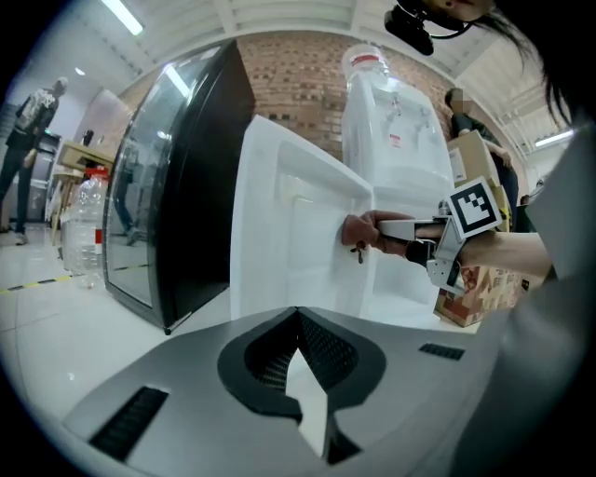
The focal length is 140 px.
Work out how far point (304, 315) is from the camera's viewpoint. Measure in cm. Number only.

9.2

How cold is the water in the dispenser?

I can't tell the water's temperature from the photo.

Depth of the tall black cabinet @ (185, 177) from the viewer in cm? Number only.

29.6

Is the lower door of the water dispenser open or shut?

The lower door of the water dispenser is open.

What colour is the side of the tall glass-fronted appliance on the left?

Black

